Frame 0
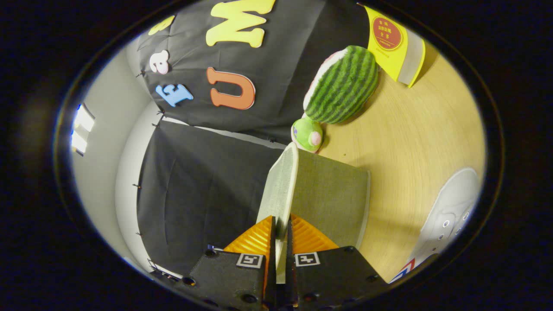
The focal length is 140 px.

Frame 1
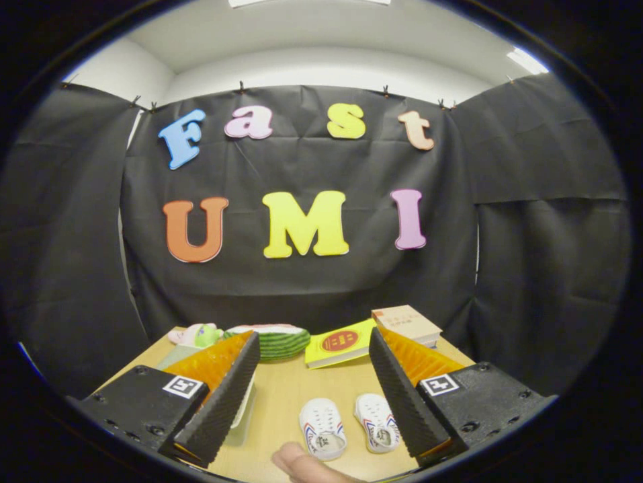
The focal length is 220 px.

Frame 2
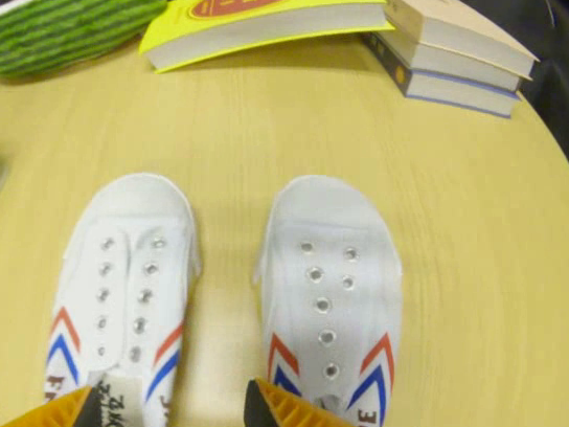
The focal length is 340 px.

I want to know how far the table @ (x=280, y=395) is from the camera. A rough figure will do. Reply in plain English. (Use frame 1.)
The camera's distance to the table @ (x=280, y=395) comes out to 0.43 metres.
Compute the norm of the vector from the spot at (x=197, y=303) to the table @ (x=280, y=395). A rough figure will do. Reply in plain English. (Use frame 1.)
The segment joining the spot at (x=197, y=303) and the table @ (x=280, y=395) has a length of 0.61 metres.
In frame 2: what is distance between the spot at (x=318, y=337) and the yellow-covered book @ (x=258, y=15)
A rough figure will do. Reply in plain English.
The yellow-covered book @ (x=258, y=15) lies at a distance from the spot at (x=318, y=337) of about 0.32 metres.
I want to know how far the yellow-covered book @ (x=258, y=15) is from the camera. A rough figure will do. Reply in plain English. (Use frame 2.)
Judging by eye, the yellow-covered book @ (x=258, y=15) is 0.28 metres from the camera.
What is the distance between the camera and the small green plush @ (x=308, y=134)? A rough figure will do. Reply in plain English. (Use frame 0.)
The small green plush @ (x=308, y=134) has a depth from the camera of 0.46 metres.
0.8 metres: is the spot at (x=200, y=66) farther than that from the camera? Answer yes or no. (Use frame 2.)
no
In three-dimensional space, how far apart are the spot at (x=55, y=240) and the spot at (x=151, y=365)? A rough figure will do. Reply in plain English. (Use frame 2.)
The 3D distance between the spot at (x=55, y=240) and the spot at (x=151, y=365) comes to 0.14 metres.
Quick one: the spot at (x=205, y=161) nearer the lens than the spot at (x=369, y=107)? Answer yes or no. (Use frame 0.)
no
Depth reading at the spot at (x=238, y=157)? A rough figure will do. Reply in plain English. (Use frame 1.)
Looking through the camera, the spot at (x=238, y=157) is about 0.81 metres away.
